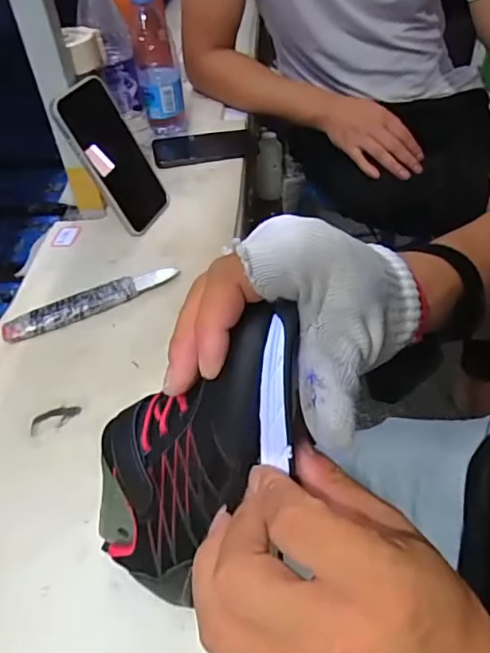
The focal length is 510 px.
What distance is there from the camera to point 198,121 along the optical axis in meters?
0.74

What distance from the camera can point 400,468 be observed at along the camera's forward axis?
0.49 meters

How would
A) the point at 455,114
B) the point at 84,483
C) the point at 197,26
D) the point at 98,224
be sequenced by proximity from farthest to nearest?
the point at 455,114 > the point at 197,26 > the point at 98,224 > the point at 84,483

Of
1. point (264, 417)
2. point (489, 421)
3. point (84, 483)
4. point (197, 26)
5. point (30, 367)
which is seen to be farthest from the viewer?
point (197, 26)

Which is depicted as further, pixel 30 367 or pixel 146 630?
pixel 30 367

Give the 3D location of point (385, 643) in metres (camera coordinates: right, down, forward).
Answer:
(0.050, 0.111, 0.191)

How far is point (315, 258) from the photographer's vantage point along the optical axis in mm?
236

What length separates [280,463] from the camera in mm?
243

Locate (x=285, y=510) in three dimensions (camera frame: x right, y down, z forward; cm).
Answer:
(1.6, 6.8, 20.1)

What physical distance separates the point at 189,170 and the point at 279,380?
0.48 meters

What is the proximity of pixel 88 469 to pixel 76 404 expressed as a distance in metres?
0.06

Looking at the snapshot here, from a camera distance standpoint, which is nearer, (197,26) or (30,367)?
(30,367)

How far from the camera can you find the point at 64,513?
373mm

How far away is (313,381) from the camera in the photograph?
0.700ft

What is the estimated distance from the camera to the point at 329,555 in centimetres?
19.6

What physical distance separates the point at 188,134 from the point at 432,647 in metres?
0.67

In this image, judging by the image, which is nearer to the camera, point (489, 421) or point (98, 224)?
point (489, 421)

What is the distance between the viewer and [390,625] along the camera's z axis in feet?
0.63

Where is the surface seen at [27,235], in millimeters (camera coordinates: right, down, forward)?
(-291, -125, 696)

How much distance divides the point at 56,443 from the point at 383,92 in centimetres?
78.6

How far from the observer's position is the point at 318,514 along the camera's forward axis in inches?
7.87

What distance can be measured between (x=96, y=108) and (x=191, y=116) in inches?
9.68

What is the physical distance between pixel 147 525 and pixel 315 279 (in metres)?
0.17
